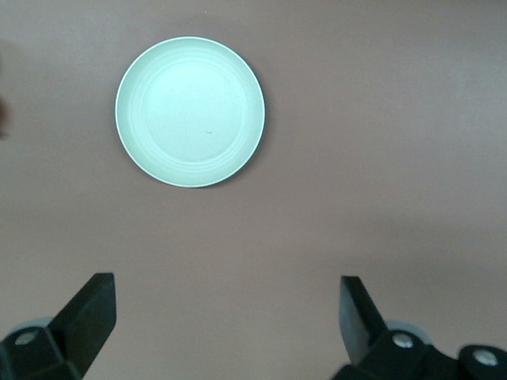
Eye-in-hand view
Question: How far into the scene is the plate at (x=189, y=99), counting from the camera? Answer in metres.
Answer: Roughly 0.594 m.

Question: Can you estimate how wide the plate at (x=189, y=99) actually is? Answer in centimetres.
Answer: Roughly 22.6 cm.

